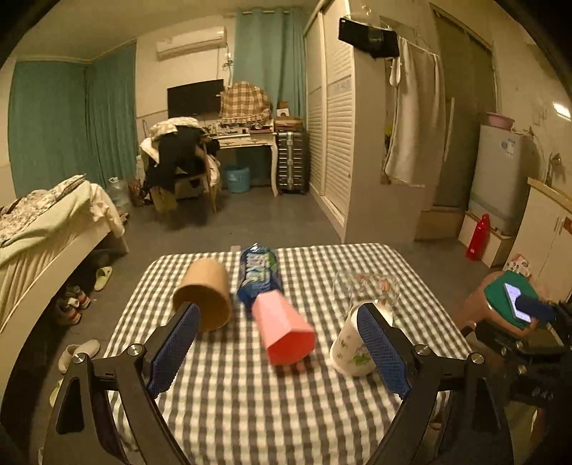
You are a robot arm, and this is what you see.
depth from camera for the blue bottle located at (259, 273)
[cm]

Maybe 32.2 cm.

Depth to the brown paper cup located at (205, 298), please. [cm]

Close to 34.5 cm.

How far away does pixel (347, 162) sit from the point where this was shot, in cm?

Roughly 136.6 cm from the viewpoint.

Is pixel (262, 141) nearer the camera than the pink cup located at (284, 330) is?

No

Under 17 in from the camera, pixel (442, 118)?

No

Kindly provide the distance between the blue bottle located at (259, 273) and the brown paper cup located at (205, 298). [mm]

Around 106 mm.

